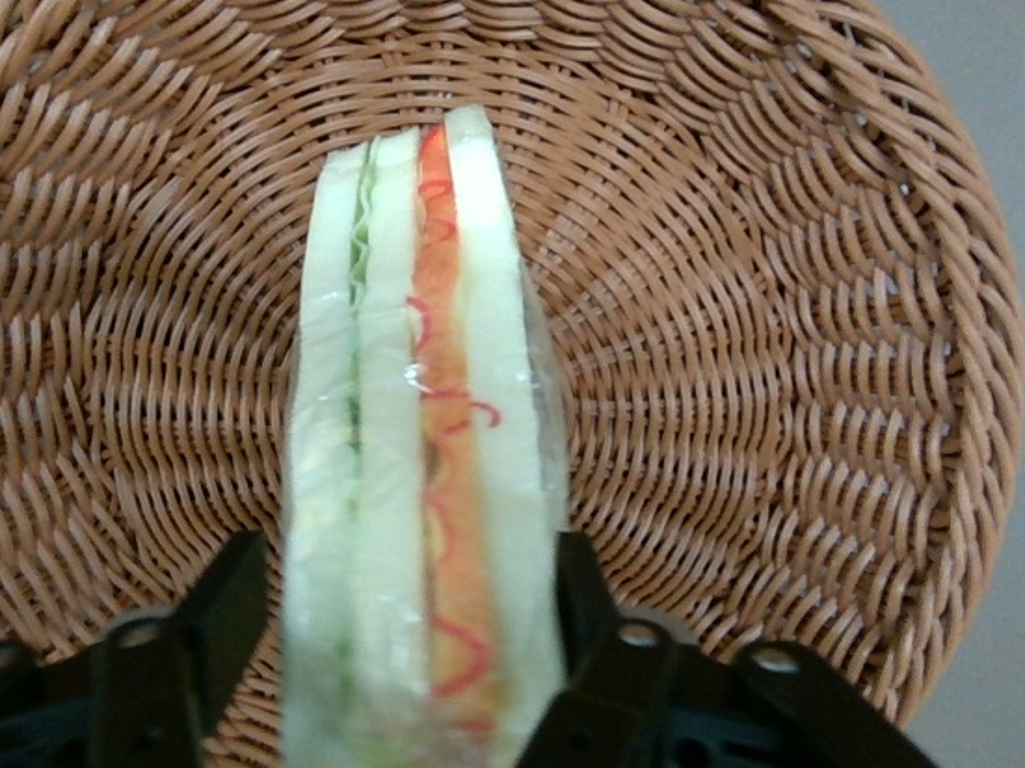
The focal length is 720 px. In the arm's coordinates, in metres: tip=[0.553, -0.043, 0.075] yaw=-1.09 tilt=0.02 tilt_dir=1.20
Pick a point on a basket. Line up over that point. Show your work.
Basket: pixel (767, 248)
Going straight down, the gripper lands at: (414, 562)
Error right in the picture ≈ 0.101 m
Error up in the picture ≈ 0.068 m
Picture right, in the arm's axes = (cos(yaw), sin(yaw)) = (cos(-1.09), sin(-1.09)) = (0.462, -0.887)
Picture up, in the arm's axes = (-sin(yaw), cos(yaw)) = (0.887, 0.462)
Move = error right · picture right + error up · picture up = 0.101 · (0.462, -0.887) + 0.068 · (0.887, 0.462) = (0.107, -0.058) m
Target = tip + move = (0.553, -0.043) + (0.107, -0.058) = (0.660, -0.101) m
Length of the move = √(0.107² + (-0.058)²) = 0.122 m
Lined up before moving (within 0.02 m)? 0.122 ≥ 0.02, so no
